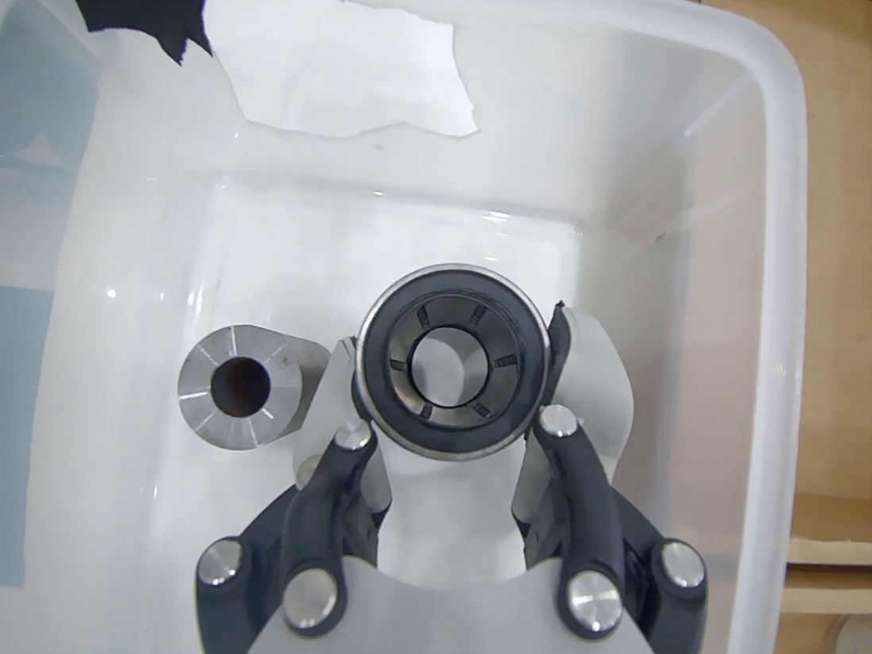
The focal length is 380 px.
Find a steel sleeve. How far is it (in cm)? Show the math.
Position in the image: (239, 398)
Endpoints: (230, 448), (264, 328)
Size in pixels = √((264 - 230)² + (448 - 328)²) = 125 px
Physical size ≈ 3.7 cm
Distance = focal length · physical size / size in pixels = 380 · 3.7 / 125 = 11.2 cm
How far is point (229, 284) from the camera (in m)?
0.164
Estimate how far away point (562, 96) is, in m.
0.106
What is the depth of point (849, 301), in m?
0.184
